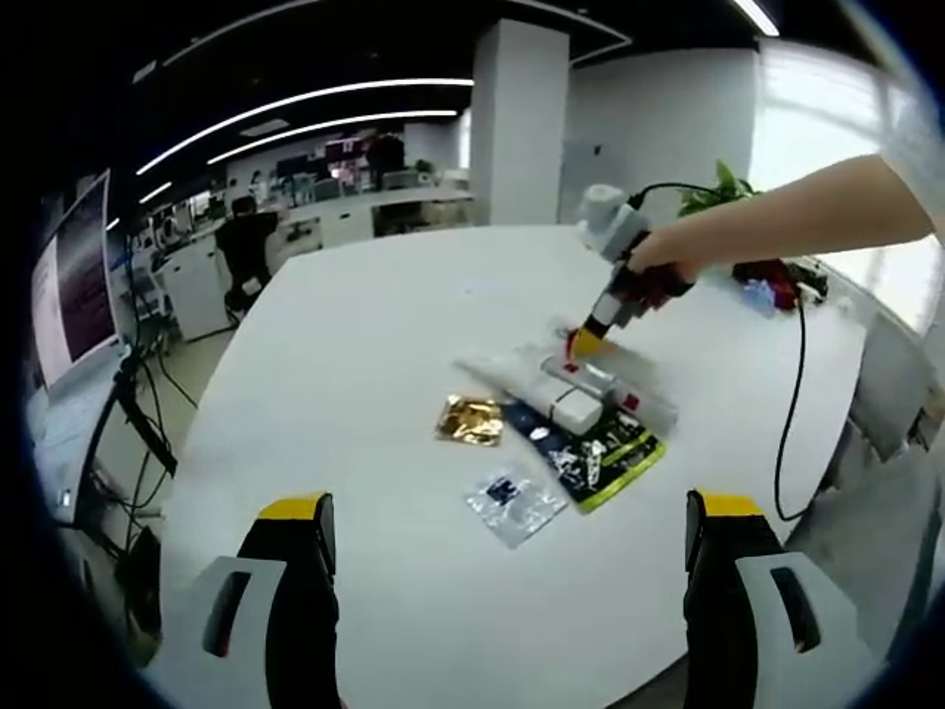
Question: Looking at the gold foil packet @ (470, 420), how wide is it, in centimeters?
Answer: 6.2 centimeters

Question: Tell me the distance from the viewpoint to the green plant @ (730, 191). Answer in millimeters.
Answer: 692 millimeters

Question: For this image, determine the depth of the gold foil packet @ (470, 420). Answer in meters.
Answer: 0.313 meters

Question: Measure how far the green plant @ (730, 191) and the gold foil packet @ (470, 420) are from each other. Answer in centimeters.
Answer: 105.1 centimeters

